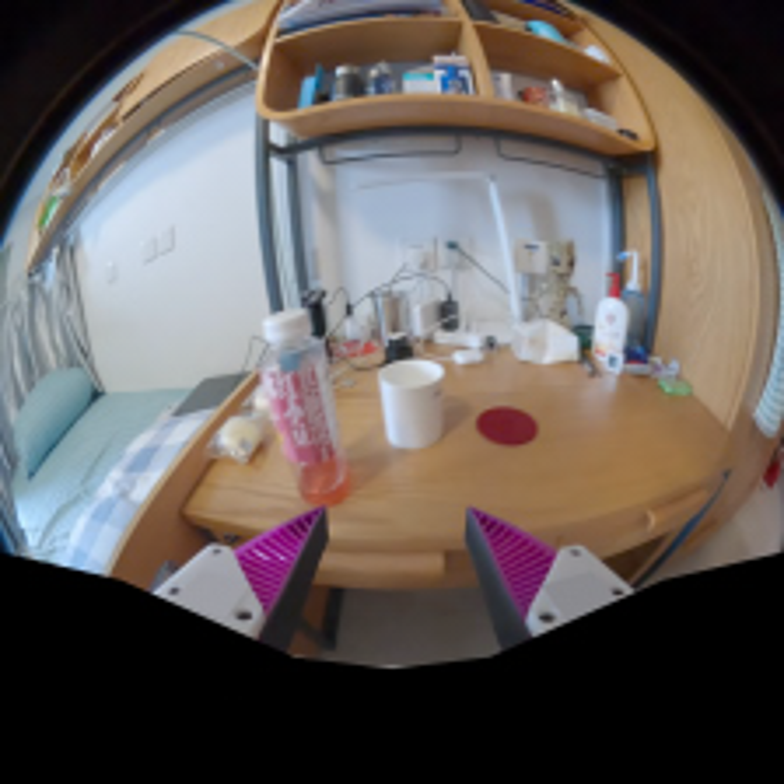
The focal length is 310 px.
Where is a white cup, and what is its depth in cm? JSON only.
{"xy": [414, 404], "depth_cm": 33.2}
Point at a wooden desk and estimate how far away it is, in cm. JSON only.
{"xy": [526, 491], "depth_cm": 28.4}
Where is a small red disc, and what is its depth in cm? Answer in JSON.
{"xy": [509, 428], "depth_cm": 38.2}
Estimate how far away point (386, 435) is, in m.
0.395
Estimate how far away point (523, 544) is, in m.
0.107
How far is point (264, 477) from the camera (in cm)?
33.1
